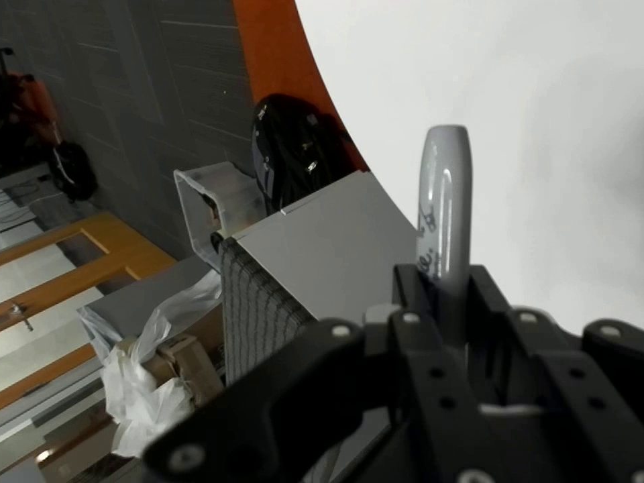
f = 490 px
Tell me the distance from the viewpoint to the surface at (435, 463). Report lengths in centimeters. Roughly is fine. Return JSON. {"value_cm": 7}
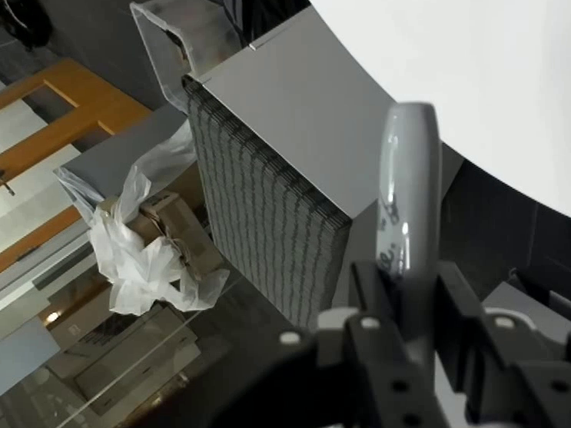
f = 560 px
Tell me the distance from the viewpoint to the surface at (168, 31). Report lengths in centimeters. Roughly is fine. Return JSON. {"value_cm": 217}
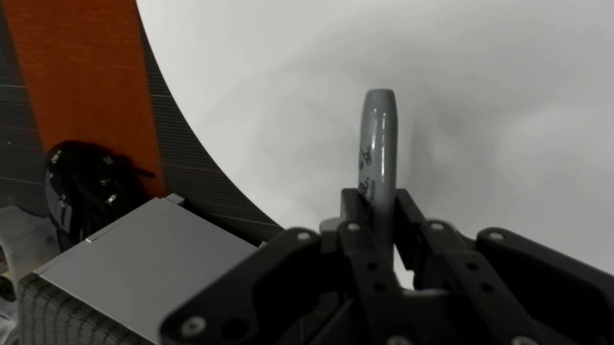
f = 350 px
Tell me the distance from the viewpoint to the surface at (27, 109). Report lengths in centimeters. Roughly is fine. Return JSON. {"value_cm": 150}
